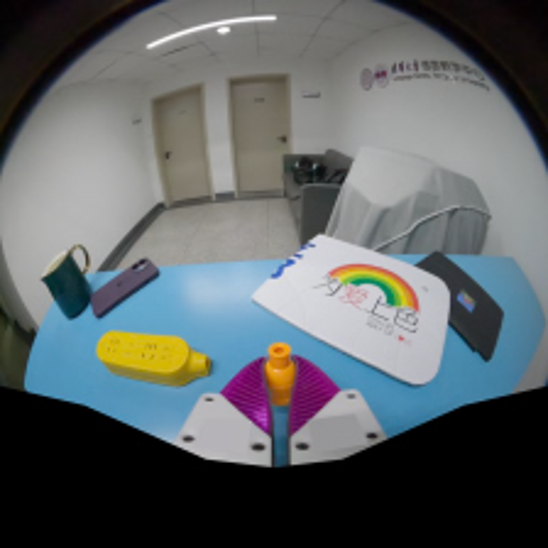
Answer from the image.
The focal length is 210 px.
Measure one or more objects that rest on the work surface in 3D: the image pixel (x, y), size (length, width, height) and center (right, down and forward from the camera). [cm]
1. yellow bottle: [172, 360]; [17.4, 5.7, 3.3]; [-16.0, 10.9, 22.0] cm
2. white rainbow drawing board: [390, 314]; [29.4, 22.3, 1.8]; [14.4, 3.0, 31.0] cm

